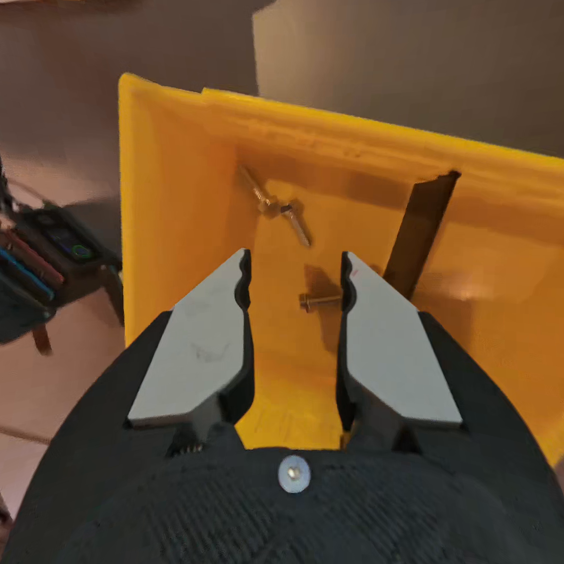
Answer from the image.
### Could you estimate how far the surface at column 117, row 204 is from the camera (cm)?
25.4 cm

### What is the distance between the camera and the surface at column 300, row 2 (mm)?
172 mm

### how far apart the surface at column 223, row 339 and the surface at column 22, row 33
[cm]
30.1 cm

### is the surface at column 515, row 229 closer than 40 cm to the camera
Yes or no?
yes

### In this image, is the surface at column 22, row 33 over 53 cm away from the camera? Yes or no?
no

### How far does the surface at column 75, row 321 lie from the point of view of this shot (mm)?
317 mm

